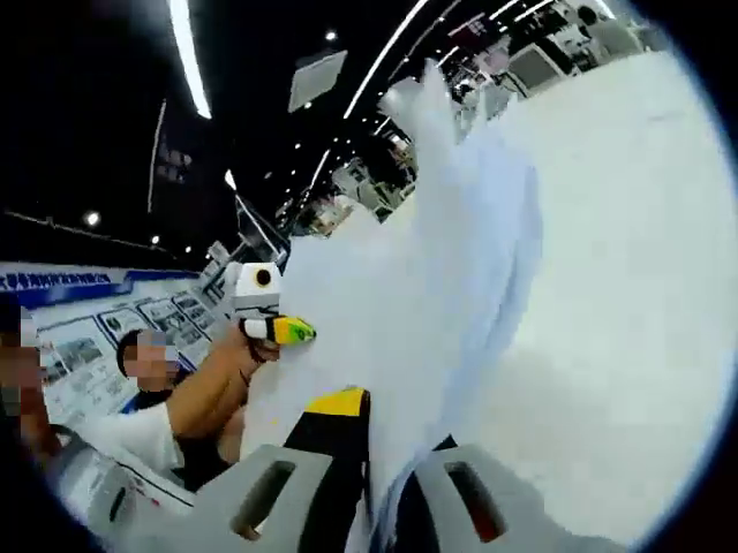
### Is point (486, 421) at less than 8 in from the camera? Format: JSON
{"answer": true}

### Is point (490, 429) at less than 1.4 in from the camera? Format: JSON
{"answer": false}

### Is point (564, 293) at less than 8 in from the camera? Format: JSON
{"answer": true}

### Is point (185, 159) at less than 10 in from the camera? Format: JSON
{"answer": false}

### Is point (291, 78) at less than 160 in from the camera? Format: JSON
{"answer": true}

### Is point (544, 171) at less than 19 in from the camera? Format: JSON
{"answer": true}

